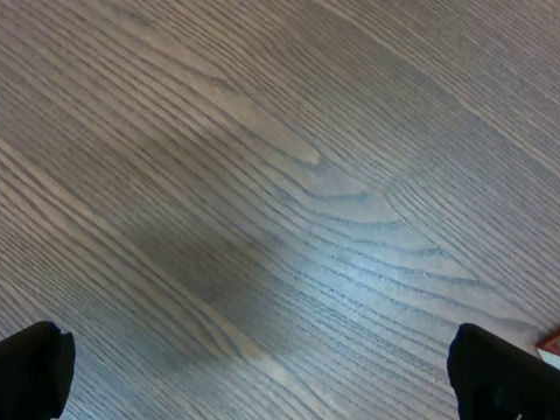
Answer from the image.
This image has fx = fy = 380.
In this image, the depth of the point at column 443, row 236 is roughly 10in.
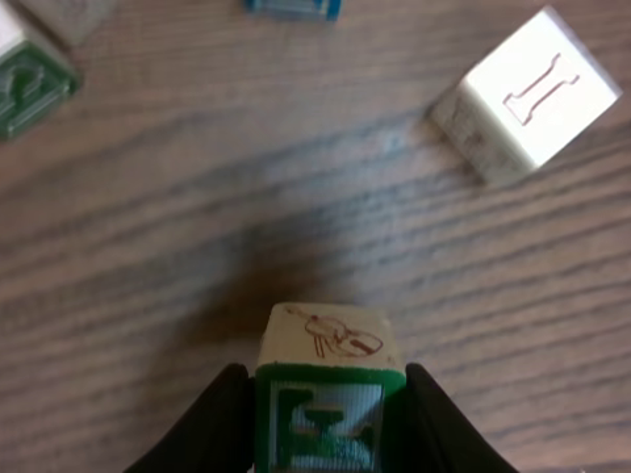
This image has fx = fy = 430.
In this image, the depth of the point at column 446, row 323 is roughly 5in.
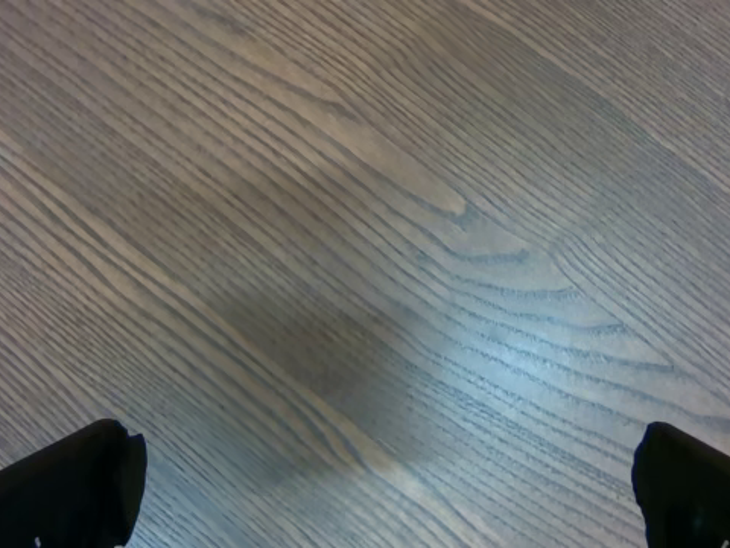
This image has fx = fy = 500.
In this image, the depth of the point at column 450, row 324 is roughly 10in.
